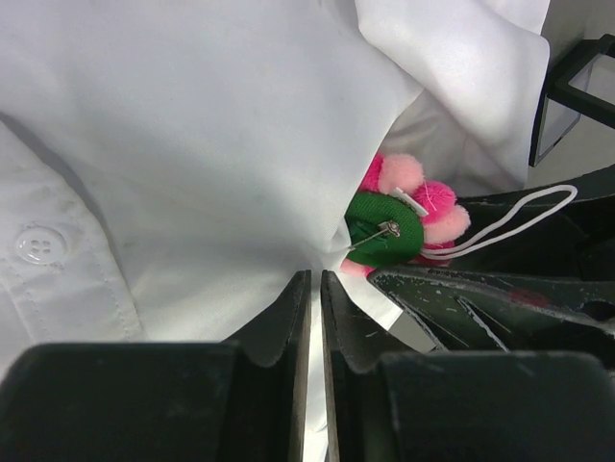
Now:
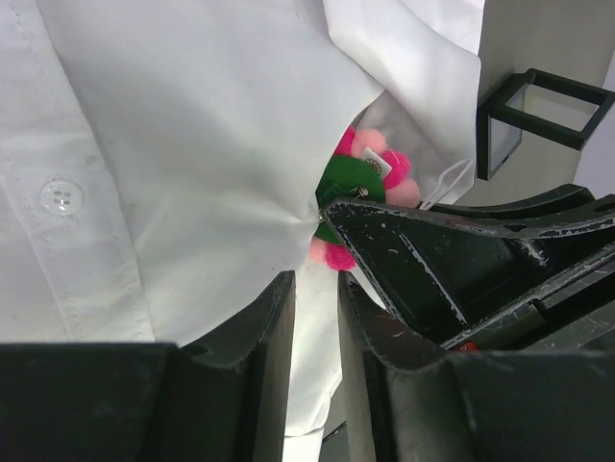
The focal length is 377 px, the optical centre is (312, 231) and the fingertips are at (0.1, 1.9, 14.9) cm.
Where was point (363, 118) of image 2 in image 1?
[395, 123]
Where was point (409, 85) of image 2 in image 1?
[458, 86]
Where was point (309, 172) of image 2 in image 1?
[333, 203]
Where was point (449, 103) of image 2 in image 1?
[505, 100]
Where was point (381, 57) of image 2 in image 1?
[425, 54]
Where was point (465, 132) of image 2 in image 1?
[521, 128]
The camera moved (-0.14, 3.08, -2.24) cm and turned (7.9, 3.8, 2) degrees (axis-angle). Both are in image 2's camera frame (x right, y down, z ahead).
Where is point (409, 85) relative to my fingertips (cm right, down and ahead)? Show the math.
Match in image 1: (458, 86)
Lens distortion: small
With the camera's turn undone = (458, 86) rotated by (-7.9, -3.8, -2) degrees = (421, 141)
Parallax in y = 141 - 85 = 56 px
Pixels from centre = 141 - 231 = -90 px
Depth = (focal length * move down - pixels from centre * move ahead) / parallax = (377 * 3.08 - (-90) * (-2.24)) / 56 = (1161.16 - 201.6) / 56 = 959.56 / 56 = 17.1 cm
Right of the camera = (x - centre x) * depth / focal length = (409 - 312) * 17.1 / 377 = 4.4 cm
Down from the camera = (y - centre y) * depth / focal length = (85 - 231) * 17.1 / 377 = -6.6 cm
From the fingertips = (right, down, depth) - fingertips = (4.4, -6.6, 17.1) - (0.1, 1.9, 14.9) = (4.3, -8.5, 2.2) cm
If I closed now, would that point be between the fingertips? no
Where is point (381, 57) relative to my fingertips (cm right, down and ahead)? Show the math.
Match in image 1: (425, 54)
Lens distortion: small
With the camera's turn undone = (425, 54) rotated by (-7.9, -3.8, -2) degrees = (388, 113)
Parallax in y = 113 - 57 = 56 px
Pixels from centre = 113 - 231 = -118 px
Depth = (focal length * move down - pixels from centre * move ahead) / parallax = (377 * 3.08 - (-118) * (-2.24)) / 56 = (1161.16 - 264.32) / 56 = 896.84 / 56 = 16.0 cm
Right of the camera = (x - centre x) * depth / focal length = (381 - 312) * 16.0 / 377 = 2.9 cm
Down from the camera = (y - centre y) * depth / focal length = (57 - 231) * 16.0 / 377 = -7.4 cm
From the fingertips = (right, down, depth) - fingertips = (2.9, -7.4, 16.0) - (0.1, 1.9, 14.9) = (2.8, -9.3, 1.1) cm
If I closed now, would that point be between the fingertips? no
